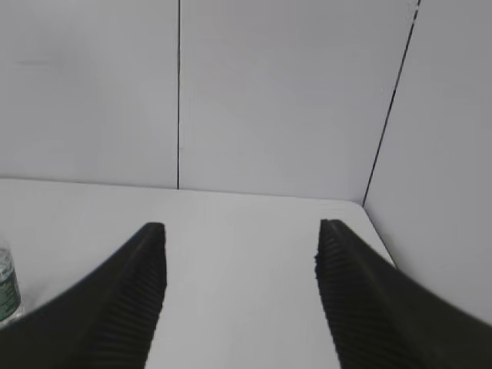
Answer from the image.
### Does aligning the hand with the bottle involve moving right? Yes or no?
No

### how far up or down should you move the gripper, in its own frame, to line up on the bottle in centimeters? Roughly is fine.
24 centimeters down

